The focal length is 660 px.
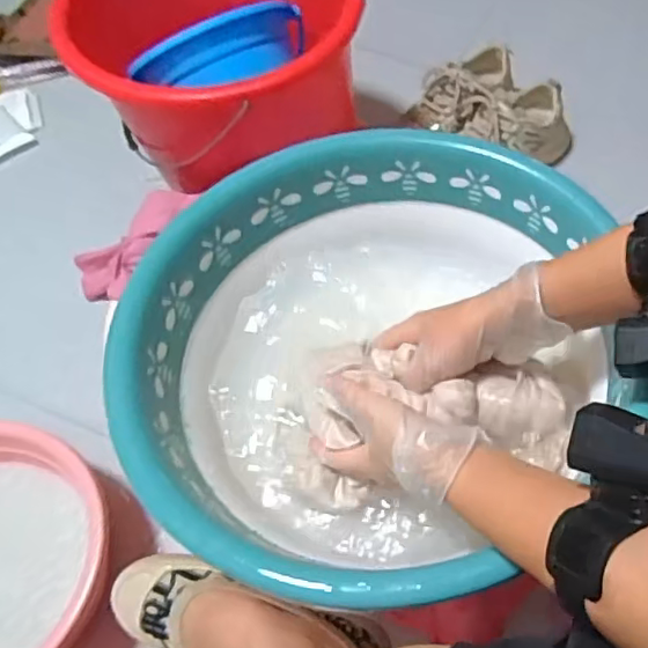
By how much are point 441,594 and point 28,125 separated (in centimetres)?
111.0

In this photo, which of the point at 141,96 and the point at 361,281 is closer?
the point at 361,281

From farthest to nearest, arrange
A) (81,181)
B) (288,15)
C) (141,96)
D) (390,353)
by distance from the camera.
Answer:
(81,181) > (288,15) > (141,96) > (390,353)

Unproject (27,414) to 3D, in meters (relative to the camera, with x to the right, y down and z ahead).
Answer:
(-0.354, 0.124, 0.929)

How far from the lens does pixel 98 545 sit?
731mm

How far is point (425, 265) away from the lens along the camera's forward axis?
0.61 metres

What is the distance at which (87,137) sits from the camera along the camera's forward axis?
1262mm

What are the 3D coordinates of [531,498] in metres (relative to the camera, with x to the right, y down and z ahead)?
(0.112, 0.093, 0.327)

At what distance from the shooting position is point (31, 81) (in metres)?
1.32

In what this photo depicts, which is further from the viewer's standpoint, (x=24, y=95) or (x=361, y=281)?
(x=24, y=95)

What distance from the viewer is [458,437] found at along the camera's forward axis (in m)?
0.38

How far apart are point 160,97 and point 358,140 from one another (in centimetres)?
30.3

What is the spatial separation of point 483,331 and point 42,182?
93.1cm

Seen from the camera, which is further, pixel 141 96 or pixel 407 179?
pixel 141 96

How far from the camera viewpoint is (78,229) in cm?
115.7

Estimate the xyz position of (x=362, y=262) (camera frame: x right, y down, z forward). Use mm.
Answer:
(43, -52, 612)

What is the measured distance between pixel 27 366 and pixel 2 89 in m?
0.56

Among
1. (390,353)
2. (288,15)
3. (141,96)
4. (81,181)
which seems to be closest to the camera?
(390,353)

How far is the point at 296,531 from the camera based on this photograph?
1.586 feet

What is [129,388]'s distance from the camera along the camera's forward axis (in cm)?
48.0

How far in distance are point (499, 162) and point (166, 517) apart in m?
0.36

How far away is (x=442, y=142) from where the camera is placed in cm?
55.4

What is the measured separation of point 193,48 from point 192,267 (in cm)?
37.6
